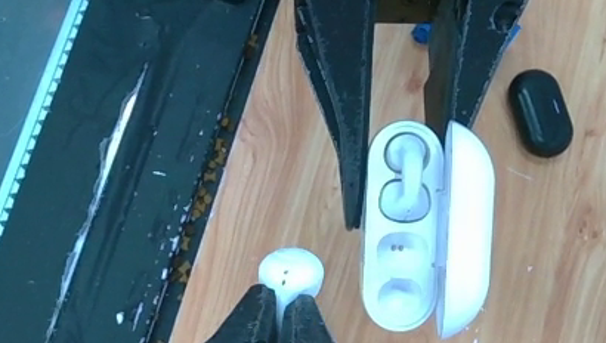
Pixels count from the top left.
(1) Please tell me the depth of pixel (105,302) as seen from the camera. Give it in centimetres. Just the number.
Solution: 43.6
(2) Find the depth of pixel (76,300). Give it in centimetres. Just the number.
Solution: 43.4
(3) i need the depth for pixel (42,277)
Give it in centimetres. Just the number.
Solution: 43.3
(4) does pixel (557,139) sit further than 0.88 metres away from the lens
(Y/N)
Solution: N
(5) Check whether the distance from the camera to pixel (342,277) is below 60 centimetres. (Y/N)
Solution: Y
